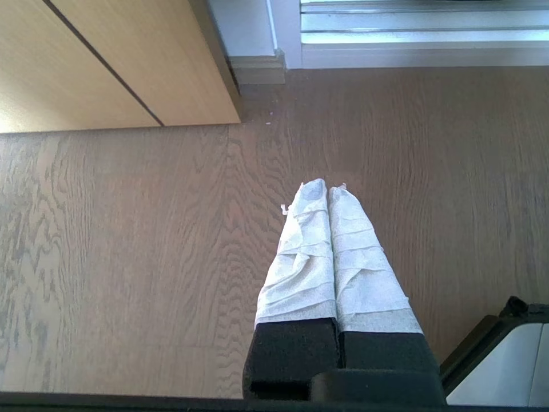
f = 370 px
Of point (382, 190) and point (496, 393), nearest the camera position is point (496, 393).
The actual distance between point (496, 393) and point (490, 332) is close to 6 centimeters.
Seen from the camera, point (59, 351) lies at a depth of 69 centimeters.
The distance between the lens and point (203, 329) is 68 centimeters.
The actual distance between point (124, 388) and point (203, 329) is close to 17 centimeters.
